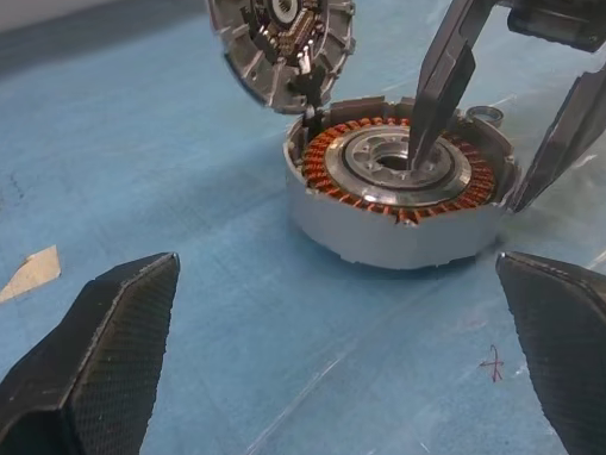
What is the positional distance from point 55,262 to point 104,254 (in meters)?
0.023

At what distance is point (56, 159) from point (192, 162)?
0.091m

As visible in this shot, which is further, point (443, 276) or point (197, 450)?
point (443, 276)

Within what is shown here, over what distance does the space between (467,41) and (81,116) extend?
0.895 ft

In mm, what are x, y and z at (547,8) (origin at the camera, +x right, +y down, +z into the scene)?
(90, -81, 175)

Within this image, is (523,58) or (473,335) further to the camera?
(523,58)

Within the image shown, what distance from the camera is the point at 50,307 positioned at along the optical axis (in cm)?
18.9

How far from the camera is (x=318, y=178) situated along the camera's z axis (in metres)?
0.186

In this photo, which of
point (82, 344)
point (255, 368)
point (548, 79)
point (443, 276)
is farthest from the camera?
point (548, 79)

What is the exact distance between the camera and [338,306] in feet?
0.582

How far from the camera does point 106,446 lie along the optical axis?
2.59 inches

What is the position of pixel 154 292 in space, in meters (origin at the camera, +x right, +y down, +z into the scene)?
(-0.028, 0.012, 0.088)

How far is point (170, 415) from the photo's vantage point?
149mm

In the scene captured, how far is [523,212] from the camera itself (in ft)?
0.687

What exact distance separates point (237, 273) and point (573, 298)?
13.8cm

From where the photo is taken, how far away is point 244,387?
0.155 m

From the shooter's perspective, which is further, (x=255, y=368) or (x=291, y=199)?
(x=291, y=199)

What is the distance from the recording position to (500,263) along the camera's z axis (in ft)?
0.340

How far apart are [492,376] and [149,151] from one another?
0.219 metres

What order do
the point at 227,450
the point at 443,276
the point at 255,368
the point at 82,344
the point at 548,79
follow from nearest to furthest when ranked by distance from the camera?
the point at 82,344, the point at 227,450, the point at 255,368, the point at 443,276, the point at 548,79

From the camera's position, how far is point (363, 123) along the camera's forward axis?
0.213 meters

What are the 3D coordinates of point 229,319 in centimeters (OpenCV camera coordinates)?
(-2.8, 3.5, 17.7)

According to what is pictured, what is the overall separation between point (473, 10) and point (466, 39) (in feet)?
0.036
